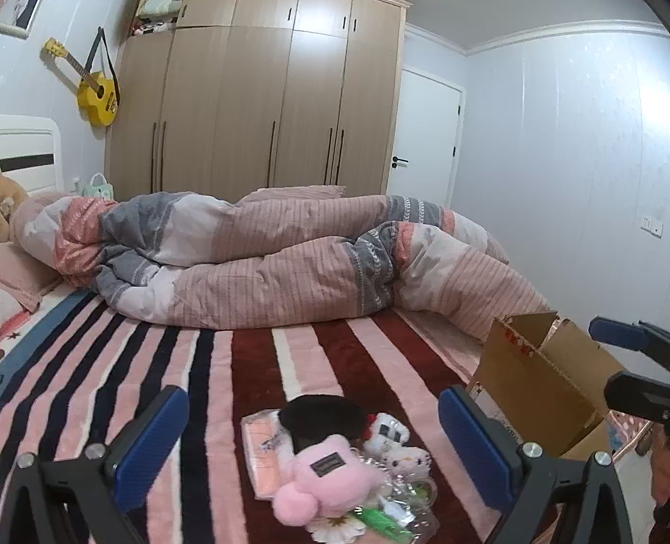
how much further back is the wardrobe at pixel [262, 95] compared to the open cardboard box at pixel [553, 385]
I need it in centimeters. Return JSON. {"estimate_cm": 157.8}
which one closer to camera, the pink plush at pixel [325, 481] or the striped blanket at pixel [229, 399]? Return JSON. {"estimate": "pink plush"}
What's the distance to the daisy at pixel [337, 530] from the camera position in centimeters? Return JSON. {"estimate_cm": 19.3}
